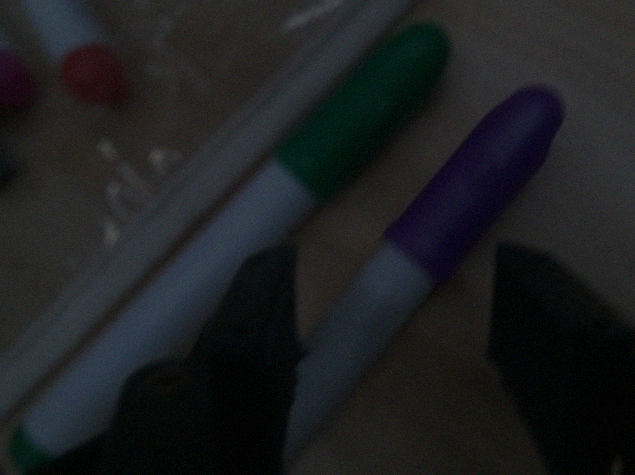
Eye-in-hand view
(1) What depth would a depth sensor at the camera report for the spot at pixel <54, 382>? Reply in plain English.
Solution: 133 mm, roughly.
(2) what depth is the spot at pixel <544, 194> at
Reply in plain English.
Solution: Roughly 117 mm from the viewpoint.
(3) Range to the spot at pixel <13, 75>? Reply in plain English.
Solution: It's 142 mm away.
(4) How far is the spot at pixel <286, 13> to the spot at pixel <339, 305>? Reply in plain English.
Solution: That's roughly 80 mm.
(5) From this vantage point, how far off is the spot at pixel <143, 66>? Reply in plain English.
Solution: The depth is 146 mm.
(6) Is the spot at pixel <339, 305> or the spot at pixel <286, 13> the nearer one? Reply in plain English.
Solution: Going with the spot at pixel <339, 305>.
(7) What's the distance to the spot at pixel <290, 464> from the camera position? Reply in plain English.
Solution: Approximately 118 mm.
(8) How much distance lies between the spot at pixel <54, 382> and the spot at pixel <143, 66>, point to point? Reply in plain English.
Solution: Approximately 85 mm.
